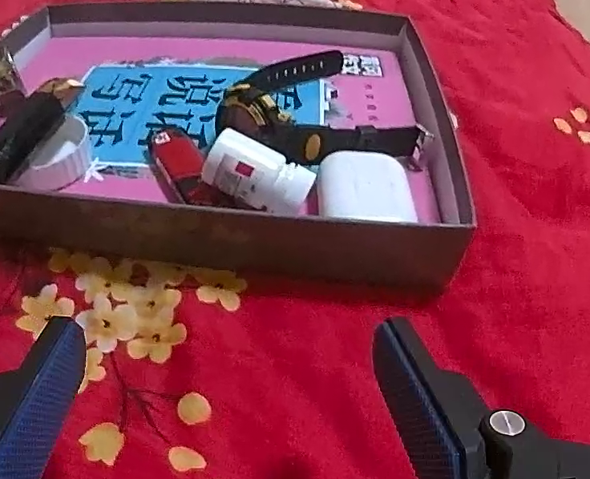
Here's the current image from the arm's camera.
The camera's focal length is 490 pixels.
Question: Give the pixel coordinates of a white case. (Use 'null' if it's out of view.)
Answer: [363, 187]

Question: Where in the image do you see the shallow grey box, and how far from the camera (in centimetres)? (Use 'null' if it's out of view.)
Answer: [179, 236], 20.3 centimetres

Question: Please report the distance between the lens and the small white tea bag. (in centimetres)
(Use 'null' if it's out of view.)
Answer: null

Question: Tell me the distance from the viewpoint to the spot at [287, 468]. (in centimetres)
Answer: around 15.9 centimetres

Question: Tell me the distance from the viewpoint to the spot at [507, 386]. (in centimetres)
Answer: around 18.2 centimetres

